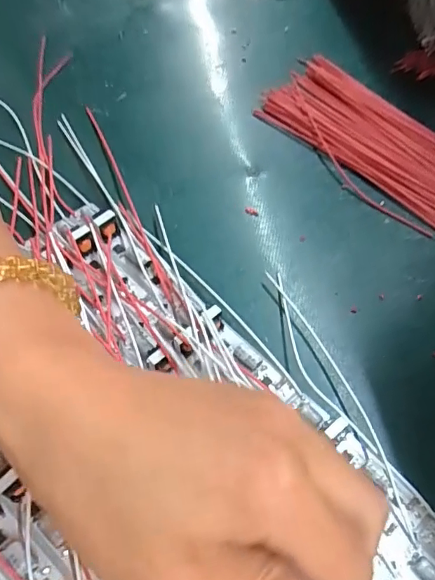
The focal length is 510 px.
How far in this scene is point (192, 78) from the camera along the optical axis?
329mm

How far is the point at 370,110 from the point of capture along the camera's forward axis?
32.1 centimetres

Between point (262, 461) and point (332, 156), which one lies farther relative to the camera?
point (332, 156)

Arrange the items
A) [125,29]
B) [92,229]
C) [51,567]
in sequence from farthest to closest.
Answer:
[125,29]
[92,229]
[51,567]

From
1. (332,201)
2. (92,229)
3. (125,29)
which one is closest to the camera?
(92,229)

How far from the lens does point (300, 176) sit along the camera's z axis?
11.64 inches

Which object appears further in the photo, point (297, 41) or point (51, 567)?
point (297, 41)

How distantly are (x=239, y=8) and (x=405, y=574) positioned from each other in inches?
14.25

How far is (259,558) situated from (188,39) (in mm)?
321

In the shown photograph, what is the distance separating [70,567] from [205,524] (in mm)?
95

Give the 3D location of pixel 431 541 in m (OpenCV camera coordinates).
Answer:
(0.087, 0.103, 0.190)

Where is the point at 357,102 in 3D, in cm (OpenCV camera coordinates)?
(8.8, -11.6, 32.6)

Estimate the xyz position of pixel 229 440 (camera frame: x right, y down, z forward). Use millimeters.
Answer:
(3, 40, 131)

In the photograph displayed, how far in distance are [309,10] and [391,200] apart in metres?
0.159

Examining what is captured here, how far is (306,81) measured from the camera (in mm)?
329

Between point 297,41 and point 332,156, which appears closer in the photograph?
point 332,156

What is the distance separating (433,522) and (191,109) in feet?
0.854

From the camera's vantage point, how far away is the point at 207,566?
127mm

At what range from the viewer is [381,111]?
12.67 inches

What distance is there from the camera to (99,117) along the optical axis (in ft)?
1.082

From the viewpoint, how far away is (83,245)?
26.0 cm

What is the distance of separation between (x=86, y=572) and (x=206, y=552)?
0.279 feet

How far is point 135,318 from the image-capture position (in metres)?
0.247
